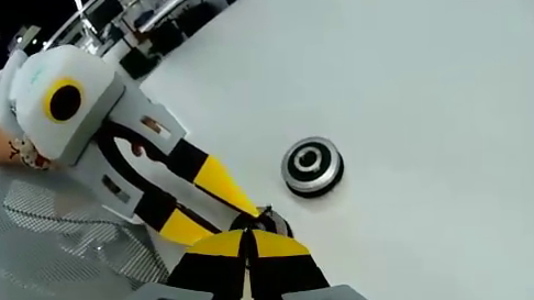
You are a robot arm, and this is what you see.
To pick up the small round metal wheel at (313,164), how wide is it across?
4.1 centimeters.
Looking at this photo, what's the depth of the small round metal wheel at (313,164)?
15.0 centimeters.
